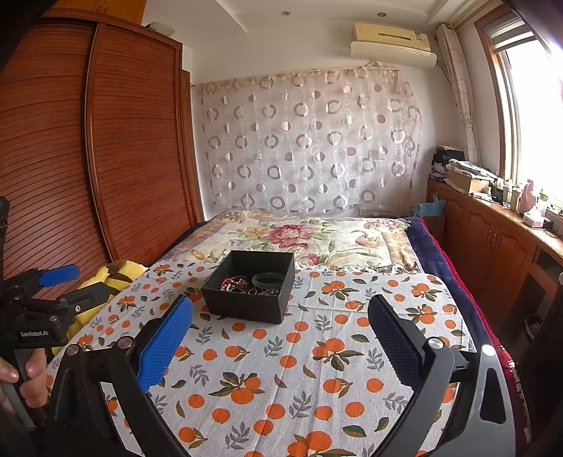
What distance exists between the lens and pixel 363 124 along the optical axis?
1758mm

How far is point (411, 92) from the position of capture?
1483mm

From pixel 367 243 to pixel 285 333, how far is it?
3.041 feet

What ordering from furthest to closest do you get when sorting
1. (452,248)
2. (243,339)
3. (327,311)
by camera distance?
(452,248) → (327,311) → (243,339)

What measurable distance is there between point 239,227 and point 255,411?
1248mm

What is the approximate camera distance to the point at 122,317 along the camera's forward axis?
31.7cm

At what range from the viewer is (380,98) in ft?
5.242

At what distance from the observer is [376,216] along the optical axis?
2.064 m

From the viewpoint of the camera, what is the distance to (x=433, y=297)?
307 millimetres

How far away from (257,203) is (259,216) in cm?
79.1

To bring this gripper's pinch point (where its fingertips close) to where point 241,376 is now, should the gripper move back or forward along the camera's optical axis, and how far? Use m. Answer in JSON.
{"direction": "forward", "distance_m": 0.099}

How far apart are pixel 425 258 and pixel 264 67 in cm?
220.9

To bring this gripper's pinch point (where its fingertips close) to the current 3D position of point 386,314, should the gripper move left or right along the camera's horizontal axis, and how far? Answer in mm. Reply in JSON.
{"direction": "right", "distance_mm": 48}

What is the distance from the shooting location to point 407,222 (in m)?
1.262

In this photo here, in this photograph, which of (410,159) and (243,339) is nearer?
(243,339)

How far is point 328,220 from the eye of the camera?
142.8 cm

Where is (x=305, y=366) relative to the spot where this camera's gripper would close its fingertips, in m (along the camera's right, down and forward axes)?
(0.031, 0.127, 0.108)

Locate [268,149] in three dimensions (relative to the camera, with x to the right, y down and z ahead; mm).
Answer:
(-118, -876, 2057)

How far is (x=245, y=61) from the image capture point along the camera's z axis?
5.647ft

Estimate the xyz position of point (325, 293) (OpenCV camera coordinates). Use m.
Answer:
(0.079, 0.099, 0.367)

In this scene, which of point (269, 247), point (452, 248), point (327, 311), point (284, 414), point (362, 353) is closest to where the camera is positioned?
point (284, 414)

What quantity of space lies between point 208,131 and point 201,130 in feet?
0.310

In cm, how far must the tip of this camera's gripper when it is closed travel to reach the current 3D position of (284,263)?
27.0

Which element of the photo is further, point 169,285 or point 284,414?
point 169,285

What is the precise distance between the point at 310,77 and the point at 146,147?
164.0cm

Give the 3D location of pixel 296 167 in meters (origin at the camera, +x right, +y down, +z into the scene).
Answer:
(0.159, -0.695, 2.077)

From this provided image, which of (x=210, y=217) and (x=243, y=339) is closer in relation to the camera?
(x=243, y=339)
